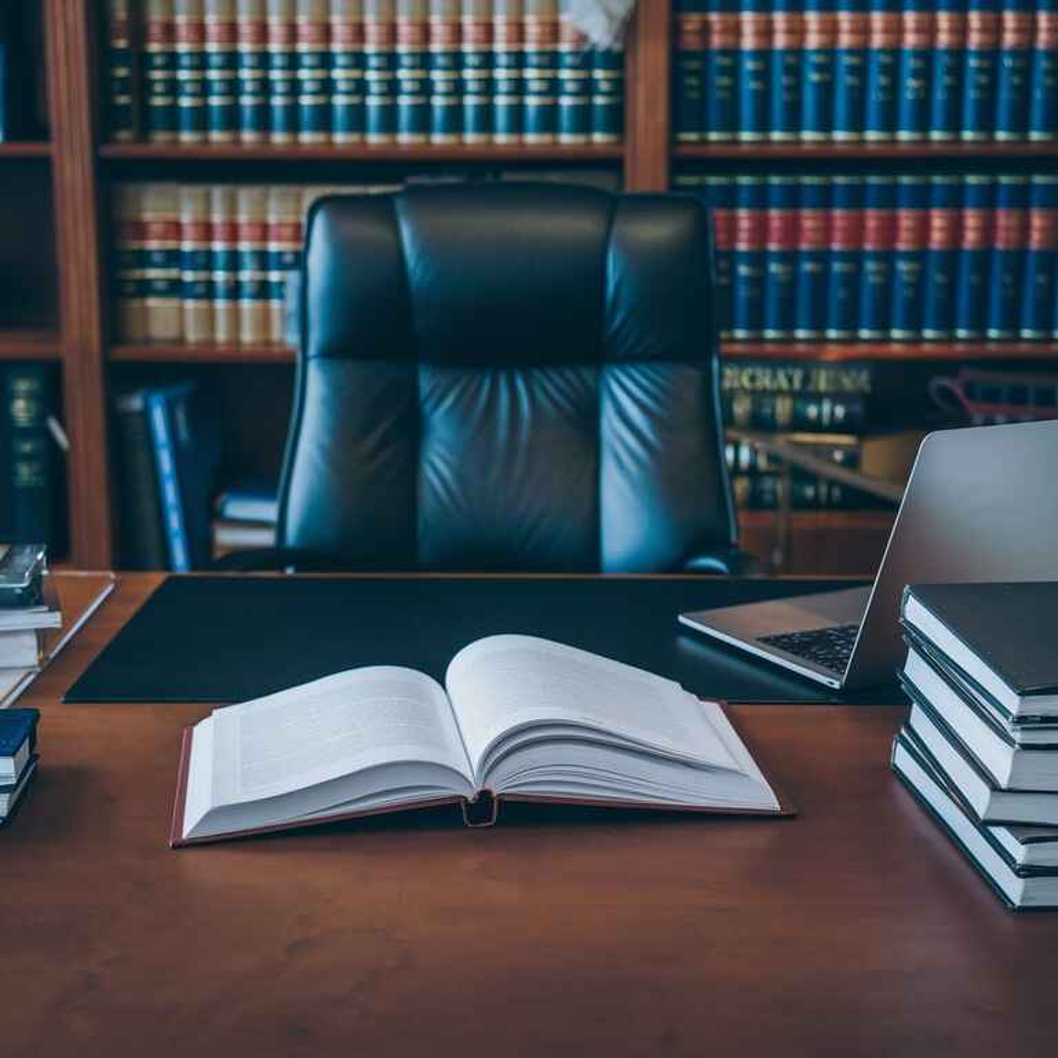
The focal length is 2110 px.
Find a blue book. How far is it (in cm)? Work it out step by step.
Pixel: (1007, 256)
Endpoints: (1000, 338), (1014, 175)
Span in the image = √((1014 − 1000)² + (338 − 175)²) = 164 px
Actual span ≈ 24.8 cm
Distance = focal length × actual span / span in the image = 2110 × 24.8 / 164 = 319.1 cm
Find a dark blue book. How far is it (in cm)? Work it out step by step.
Pixel: (909, 256)
Endpoints: (904, 340), (914, 177)
Span in the image = √((914 − 904)² + (340 − 177)²) = 163 px
Actual span ≈ 25.0 cm
Distance = focal length × actual span / span in the image = 2110 × 25.0 / 163 = 323.6 cm
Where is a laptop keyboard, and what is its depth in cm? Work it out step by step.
Pixel: (818, 645)
Endpoints: (758, 641), (852, 646)
Span in the image = √((852 − 758)² + (646 − 641)²) = 94 px
Actual span ≈ 8.3 cm
Distance = focal length × actual span / span in the image = 2110 × 8.3 / 94 = 186.3 cm
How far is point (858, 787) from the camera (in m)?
1.578
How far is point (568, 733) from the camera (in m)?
1.521
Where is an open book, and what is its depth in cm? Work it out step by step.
Pixel: (464, 743)
Endpoints: (183, 759), (733, 730)
Span in the image = √((733 − 183)² + (759 − 730)²) = 551 px
Actual span ≈ 40.0 cm
Distance = focal length × actual span / span in the image = 2110 × 40.0 / 551 = 153.2 cm
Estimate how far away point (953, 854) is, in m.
1.475
